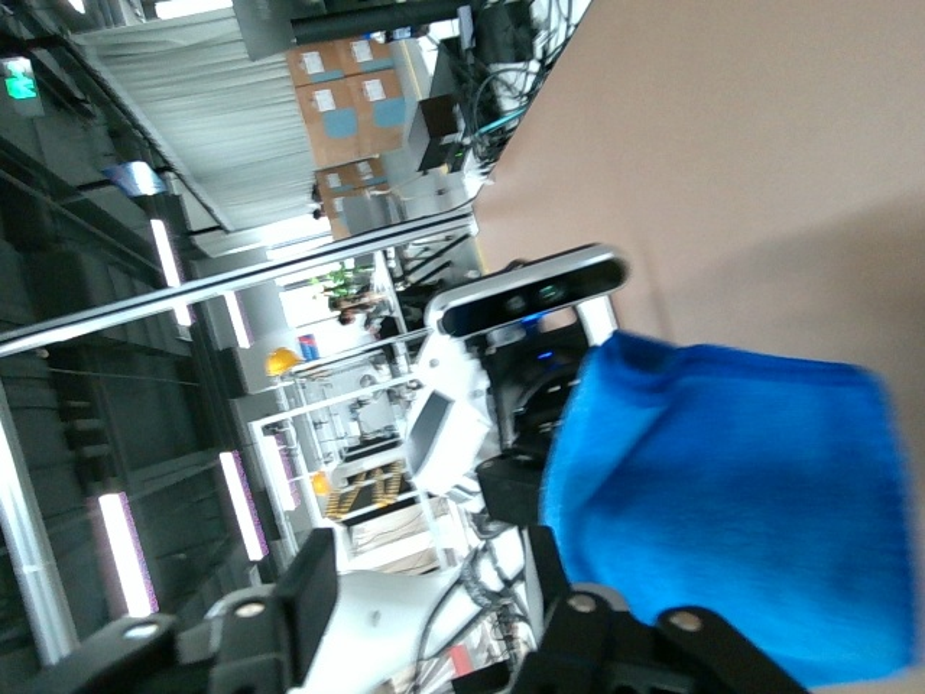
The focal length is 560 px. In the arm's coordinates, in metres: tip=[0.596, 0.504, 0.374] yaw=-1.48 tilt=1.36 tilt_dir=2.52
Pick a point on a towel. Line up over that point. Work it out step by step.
Towel: pixel (723, 508)
Going straight down, the gripper lands at: (866, 399)
Gap right in the picture ≈ 0.013 m (as if seen from straight overhead; perspective puts the point's pixel left of the landing spot)
Gap up in the picture ≈ -0.018 m
Picture right, in the arm's axes = (cos(yaw), sin(yaw)) = (cos(-1.48), sin(-1.48)) = (0.091, -0.996)
Picture up, in the arm's axes = (-sin(yaw), cos(yaw)) = (0.996, 0.091)
Move = gap right · picture right + gap up · picture up = 0.013 · (0.091, -0.996) + (-0.018) · (0.996, 0.091) = (-0.017, -0.015) m
New position = tip + move = (0.596, 0.504) + (-0.017, -0.015) = (0.579, 0.489) m
Distance to move = √((-0.017)² + (-0.015)²) = 0.023 m
Lined up before the move (within 0.02 m)? 0.023 ≥ 0.02, so no
